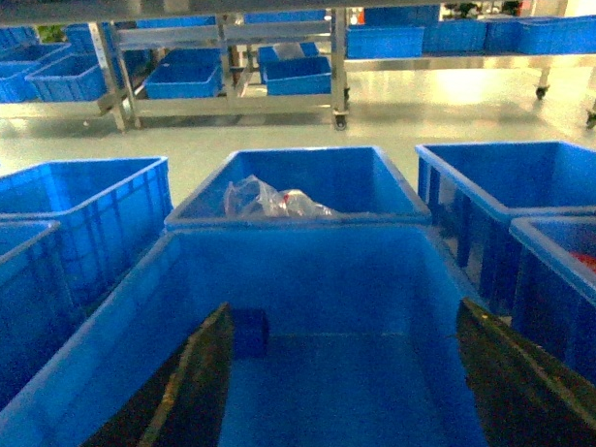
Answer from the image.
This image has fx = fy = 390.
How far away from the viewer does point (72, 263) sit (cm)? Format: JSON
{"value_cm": 58.2}
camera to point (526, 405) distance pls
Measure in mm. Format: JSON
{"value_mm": 71}
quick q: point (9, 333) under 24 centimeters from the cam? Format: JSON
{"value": false}
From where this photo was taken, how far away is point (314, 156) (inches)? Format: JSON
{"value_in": 36.0}
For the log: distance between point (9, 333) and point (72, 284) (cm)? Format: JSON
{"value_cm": 14.5}
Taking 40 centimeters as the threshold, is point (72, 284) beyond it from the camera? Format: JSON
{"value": true}
